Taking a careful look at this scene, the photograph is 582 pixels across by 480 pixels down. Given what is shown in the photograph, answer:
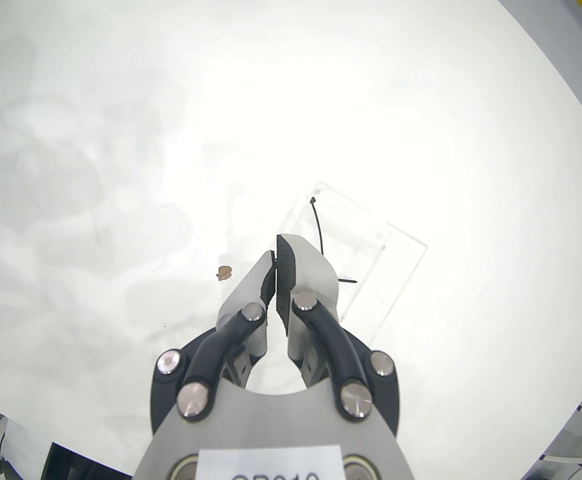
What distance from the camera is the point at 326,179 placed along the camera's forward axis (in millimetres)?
184

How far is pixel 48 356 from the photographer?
17.6 centimetres

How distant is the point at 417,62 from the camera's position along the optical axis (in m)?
0.178

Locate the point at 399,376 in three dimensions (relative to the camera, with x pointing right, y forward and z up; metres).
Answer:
(0.115, 0.214, -0.138)

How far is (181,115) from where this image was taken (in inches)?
6.50

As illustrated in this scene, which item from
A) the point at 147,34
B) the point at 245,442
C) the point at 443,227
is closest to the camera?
the point at 245,442

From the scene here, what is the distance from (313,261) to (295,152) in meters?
0.115

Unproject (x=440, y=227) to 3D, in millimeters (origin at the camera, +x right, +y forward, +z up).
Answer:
(146, 200, 10)

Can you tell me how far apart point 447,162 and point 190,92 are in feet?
0.742

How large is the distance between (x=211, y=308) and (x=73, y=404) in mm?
155

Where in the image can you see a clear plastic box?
[392,255]

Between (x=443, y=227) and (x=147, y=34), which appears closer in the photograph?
(x=147, y=34)

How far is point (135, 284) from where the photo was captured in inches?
6.97

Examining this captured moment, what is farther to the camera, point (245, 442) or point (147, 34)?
point (147, 34)

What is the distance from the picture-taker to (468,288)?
0.211m

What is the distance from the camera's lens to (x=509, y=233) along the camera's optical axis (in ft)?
0.687

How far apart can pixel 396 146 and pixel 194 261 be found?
19.6cm

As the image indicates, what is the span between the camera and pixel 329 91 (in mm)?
174
